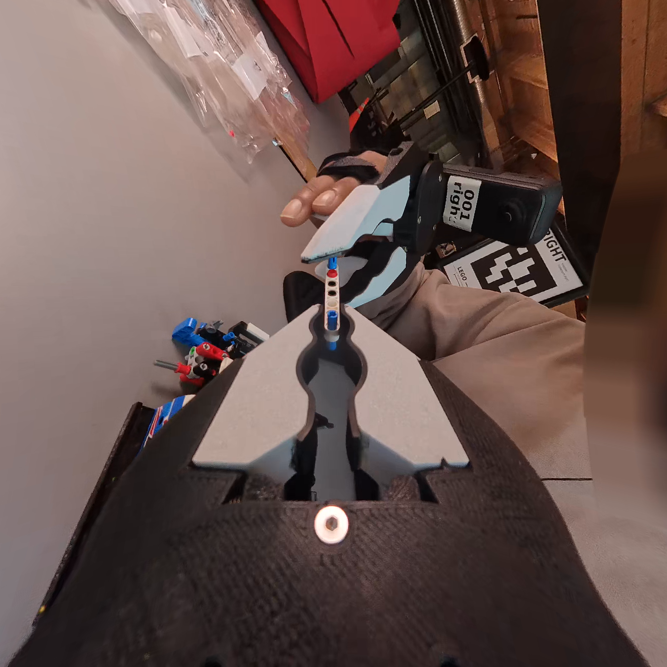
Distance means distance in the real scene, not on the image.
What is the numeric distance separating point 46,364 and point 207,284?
0.441ft

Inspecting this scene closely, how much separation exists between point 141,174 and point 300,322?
0.815ft

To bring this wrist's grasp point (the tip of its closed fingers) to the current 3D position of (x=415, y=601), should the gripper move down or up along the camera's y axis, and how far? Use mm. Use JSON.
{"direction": "down", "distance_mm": 54}

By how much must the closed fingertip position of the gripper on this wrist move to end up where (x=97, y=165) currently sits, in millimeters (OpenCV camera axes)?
(-184, -116, 65)

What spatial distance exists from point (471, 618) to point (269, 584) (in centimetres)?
3.0

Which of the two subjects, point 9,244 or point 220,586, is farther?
point 9,244

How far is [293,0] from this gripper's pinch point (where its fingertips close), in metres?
0.910

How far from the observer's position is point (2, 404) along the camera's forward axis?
13.2cm

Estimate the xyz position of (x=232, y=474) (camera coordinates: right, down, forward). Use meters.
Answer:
(-0.022, 0.031, 0.063)

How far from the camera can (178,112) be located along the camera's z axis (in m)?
0.328

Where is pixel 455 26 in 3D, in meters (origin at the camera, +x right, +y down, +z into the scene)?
(2.028, -5.082, 4.634)

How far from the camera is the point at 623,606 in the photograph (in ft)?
0.628

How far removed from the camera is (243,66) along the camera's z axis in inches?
14.26

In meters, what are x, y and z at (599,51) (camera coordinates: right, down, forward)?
(2.683, -2.848, 2.827)

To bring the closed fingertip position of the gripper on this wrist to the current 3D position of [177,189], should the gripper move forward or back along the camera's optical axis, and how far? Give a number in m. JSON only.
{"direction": "forward", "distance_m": 0.127}

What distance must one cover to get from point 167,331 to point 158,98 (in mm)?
282

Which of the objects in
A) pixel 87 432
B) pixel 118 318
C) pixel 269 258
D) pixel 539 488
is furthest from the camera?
pixel 269 258

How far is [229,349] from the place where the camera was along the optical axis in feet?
0.755

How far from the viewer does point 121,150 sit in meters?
0.241

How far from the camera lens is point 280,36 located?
2.345 ft

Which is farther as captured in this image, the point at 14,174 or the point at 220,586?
the point at 14,174

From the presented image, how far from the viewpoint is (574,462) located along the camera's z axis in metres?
0.240

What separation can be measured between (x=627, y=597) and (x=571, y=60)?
4872 mm

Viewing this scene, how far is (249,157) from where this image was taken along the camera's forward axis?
378 millimetres

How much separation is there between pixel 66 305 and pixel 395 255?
0.216m

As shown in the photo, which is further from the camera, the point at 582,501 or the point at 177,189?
the point at 177,189

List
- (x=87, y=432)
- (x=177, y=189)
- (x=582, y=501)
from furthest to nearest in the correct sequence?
1. (x=177, y=189)
2. (x=582, y=501)
3. (x=87, y=432)
